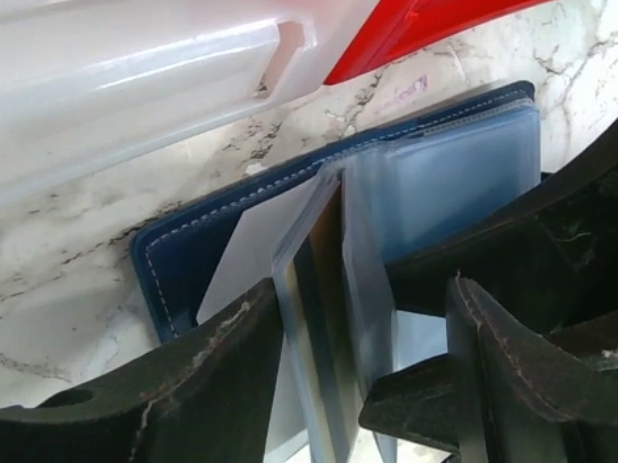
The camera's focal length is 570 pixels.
The estimated distance from the card @ (309, 291) to the point at (277, 173) is 3.8 cm.
The estimated distance from the point at (473, 251) to the point at (246, 217) is 7.4 cm.
The estimated distance from the point at (17, 244) to the point at (353, 231) is 8.4 cm.
The estimated distance from the point at (616, 105) to the point at (515, 367) is 26.7 cm.
From the viewpoint of this photo, the point at (277, 173) is 16.8 cm away.
Of the point at (473, 251) and the card @ (309, 291), the lower depth value goes to the card @ (309, 291).
